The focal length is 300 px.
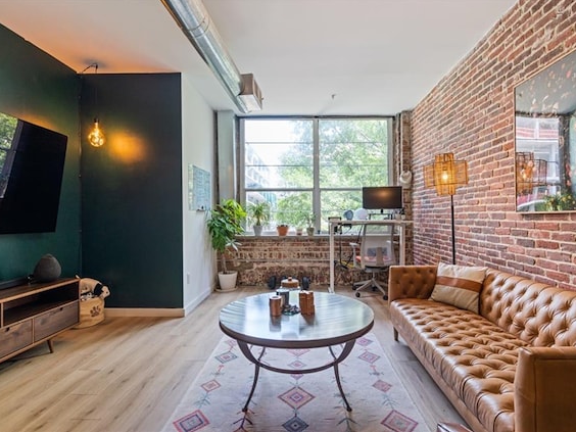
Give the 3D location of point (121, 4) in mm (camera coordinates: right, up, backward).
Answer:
(-1303, 1657, -2454)

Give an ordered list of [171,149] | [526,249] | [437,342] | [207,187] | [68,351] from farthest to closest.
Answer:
[207,187] → [171,149] → [68,351] → [526,249] → [437,342]

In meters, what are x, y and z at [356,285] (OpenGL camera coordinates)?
(1.09, -1.09, -4.73)

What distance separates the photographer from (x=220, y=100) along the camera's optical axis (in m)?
4.61

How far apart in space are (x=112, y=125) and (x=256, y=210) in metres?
2.36

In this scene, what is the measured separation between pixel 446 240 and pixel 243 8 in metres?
3.28

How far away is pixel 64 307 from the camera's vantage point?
2808mm

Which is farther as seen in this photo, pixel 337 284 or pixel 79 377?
pixel 337 284

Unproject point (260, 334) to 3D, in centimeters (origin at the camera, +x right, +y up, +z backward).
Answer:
(-14, -65, -168)

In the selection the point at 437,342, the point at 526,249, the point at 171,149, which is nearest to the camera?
the point at 437,342

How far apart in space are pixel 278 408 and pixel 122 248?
2.69 metres

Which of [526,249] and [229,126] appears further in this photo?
[229,126]

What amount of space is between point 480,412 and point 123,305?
3.63 m

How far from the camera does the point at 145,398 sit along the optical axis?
2.02m

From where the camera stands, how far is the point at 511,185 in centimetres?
244

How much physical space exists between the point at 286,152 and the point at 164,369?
3.89m

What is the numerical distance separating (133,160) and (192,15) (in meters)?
2.10

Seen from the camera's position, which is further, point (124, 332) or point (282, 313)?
point (124, 332)

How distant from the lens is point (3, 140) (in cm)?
255

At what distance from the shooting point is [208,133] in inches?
190

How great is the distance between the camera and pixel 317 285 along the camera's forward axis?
16.6 ft

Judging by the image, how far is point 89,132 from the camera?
11.9 feet

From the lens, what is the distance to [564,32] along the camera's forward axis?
1.86m
